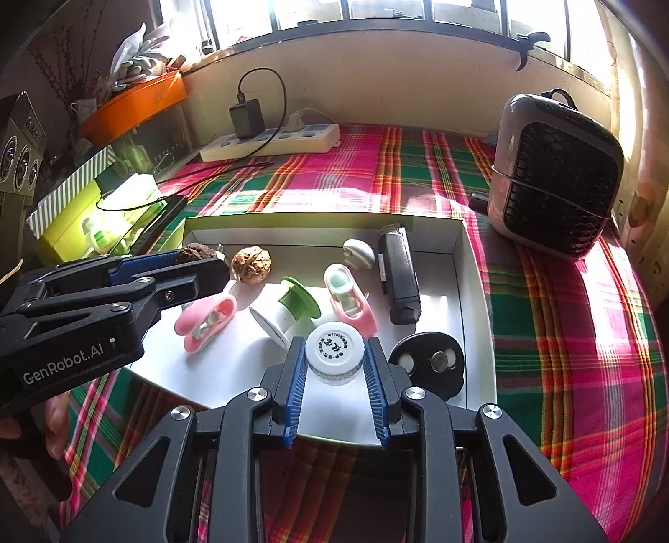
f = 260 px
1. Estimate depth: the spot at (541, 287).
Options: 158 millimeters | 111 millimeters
158 millimeters
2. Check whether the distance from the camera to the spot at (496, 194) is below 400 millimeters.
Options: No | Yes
Yes
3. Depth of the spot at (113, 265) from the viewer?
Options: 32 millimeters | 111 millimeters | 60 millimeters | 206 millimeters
111 millimeters
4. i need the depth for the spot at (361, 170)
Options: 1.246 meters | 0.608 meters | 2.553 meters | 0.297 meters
0.297 meters
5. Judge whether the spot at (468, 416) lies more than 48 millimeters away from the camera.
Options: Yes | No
Yes
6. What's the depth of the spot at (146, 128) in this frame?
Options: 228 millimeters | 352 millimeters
352 millimeters
